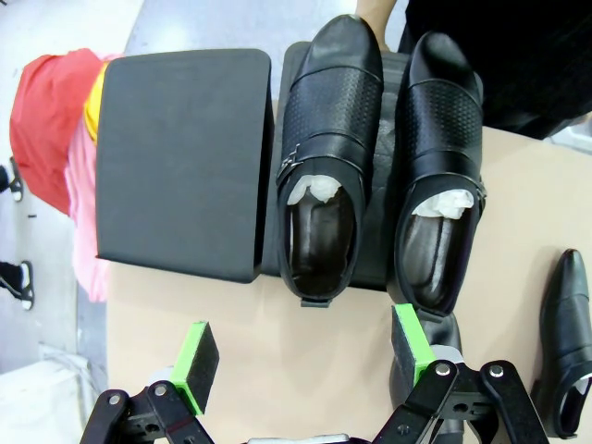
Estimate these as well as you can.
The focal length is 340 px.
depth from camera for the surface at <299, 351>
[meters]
Its depth is about 0.416 m.

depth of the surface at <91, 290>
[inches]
Somewhere near 37.2 in.

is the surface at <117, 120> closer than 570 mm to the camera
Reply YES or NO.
YES

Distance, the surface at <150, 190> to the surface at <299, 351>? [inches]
roughly 10.7 in

